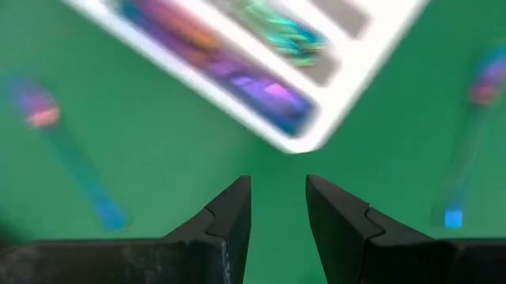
**Question:** Which way is the rainbow spoon at x=34, y=101 from the gripper, left or right?
**Answer:** The rainbow spoon at x=34, y=101? left.

**Question:** Along the approach axis, how far is the rainbow spoon at x=34, y=101 ahead of the jaws?
**Answer:** Roughly 18.5 centimeters ahead of the tips.

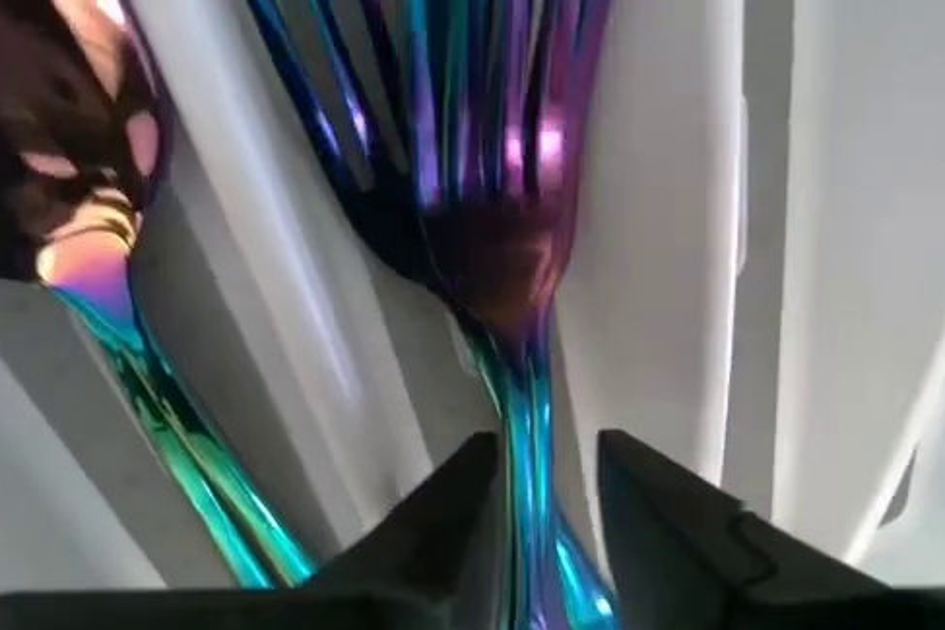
**Question:** Which way is the spoon at x=20, y=136 from the gripper, left or right?
**Answer:** The spoon at x=20, y=136? left.

